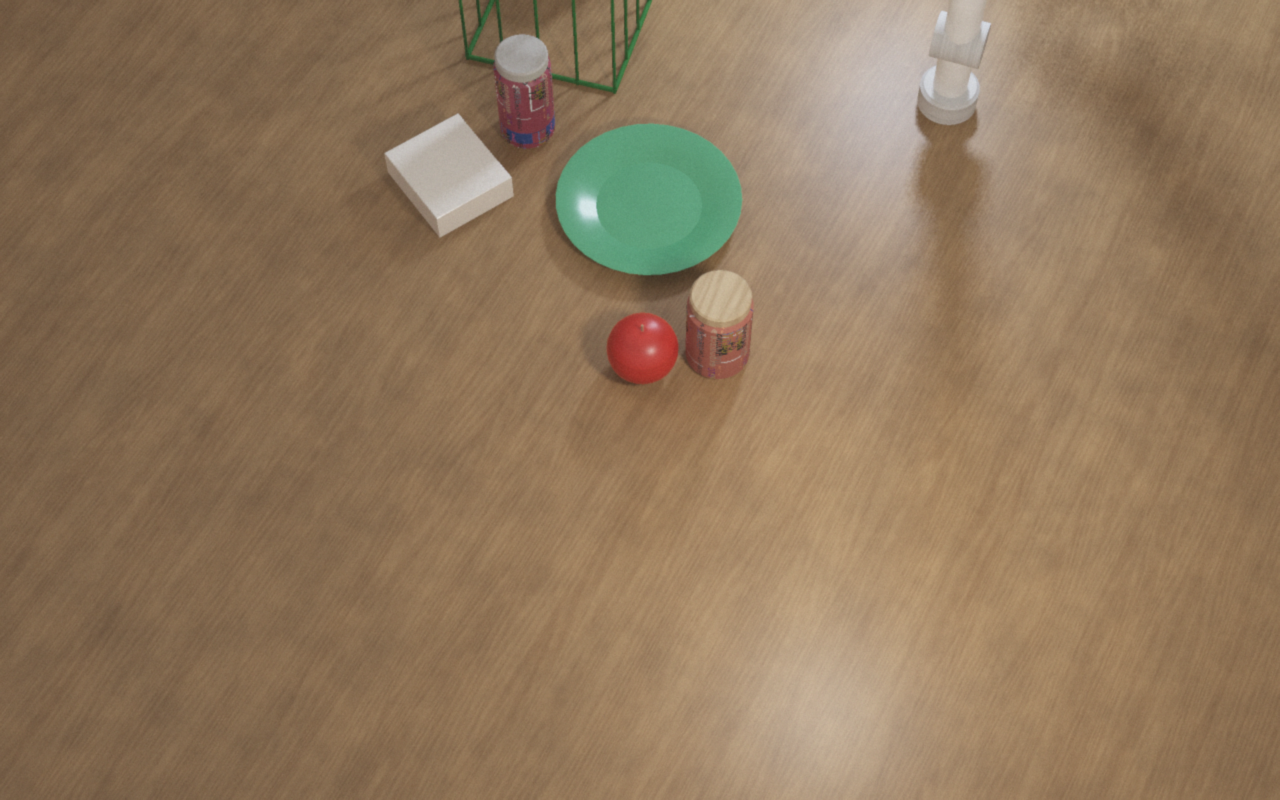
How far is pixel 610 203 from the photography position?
210.7cm

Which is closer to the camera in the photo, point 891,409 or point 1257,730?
point 1257,730

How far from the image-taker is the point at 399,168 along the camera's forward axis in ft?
6.865

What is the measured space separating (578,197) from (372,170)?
24.2 centimetres

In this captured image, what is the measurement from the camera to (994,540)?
1898 mm

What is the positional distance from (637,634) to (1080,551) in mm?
457

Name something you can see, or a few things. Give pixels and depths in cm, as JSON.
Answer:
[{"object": "plate", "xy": [648, 199], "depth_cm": 210.9}]

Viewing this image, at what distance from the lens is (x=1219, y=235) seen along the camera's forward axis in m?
2.085

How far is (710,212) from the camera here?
209.5cm

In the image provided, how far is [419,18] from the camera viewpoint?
2251mm

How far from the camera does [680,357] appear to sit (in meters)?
2.009

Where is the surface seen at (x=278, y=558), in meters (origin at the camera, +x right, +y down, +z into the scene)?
(-0.366, 0.160, 1.892)

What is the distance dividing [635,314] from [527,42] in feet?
1.114

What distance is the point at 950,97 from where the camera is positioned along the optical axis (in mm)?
2140

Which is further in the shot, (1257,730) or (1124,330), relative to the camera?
(1124,330)

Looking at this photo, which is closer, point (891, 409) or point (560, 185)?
point (891, 409)

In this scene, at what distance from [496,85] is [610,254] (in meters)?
0.228

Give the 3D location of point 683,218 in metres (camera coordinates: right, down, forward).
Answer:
(0.049, -0.203, 2.096)
